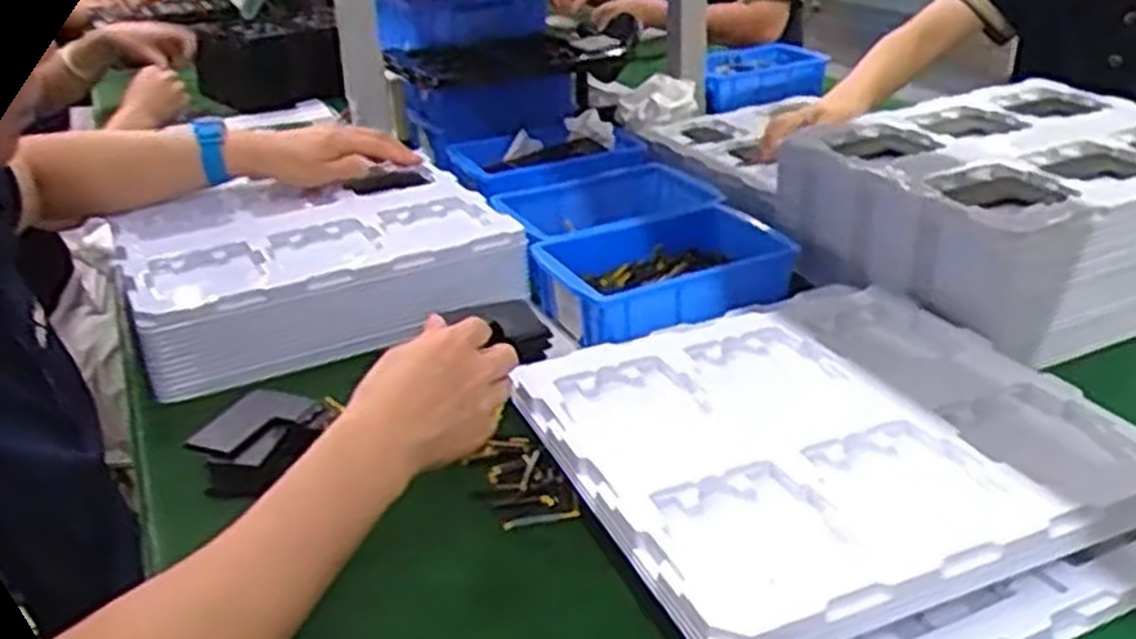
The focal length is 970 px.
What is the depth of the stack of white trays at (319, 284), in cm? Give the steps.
Edges: (134, 329), (520, 223)
Real span ≈ 35.7 cm
Span in pixels = √((520 − 134)² + (329 − 223)²) = 400 px
Depth = focal length × real span ÷ span in pixels = 970 × 35.7 ÷ 400 = 86.6 cm
